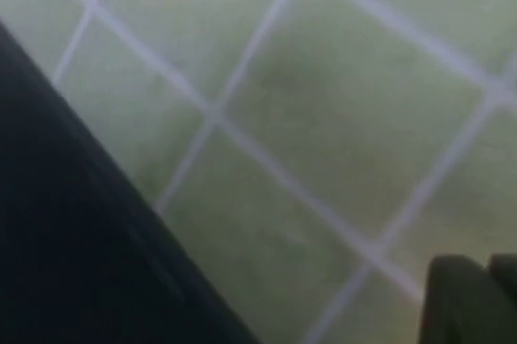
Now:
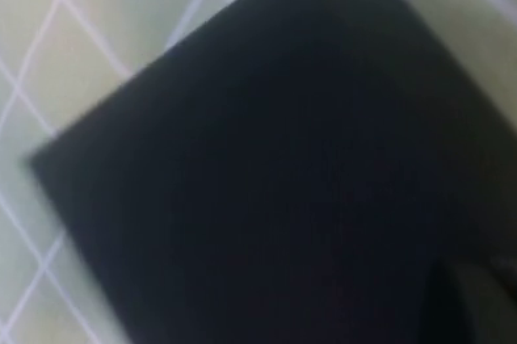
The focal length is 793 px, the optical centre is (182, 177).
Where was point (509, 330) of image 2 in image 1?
on the gripper
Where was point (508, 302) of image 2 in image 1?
on the gripper
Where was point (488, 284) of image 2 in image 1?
on the gripper
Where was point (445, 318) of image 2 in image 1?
on the gripper
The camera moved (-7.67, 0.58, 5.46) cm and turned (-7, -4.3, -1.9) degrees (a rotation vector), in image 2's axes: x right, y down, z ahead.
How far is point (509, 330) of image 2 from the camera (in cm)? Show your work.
Match in image 1: it moves with the camera, so can't triangulate
Depth ≈ 9.3 cm
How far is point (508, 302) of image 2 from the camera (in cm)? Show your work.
Match in image 1: it moves with the camera, so can't triangulate
Depth ≈ 10.0 cm
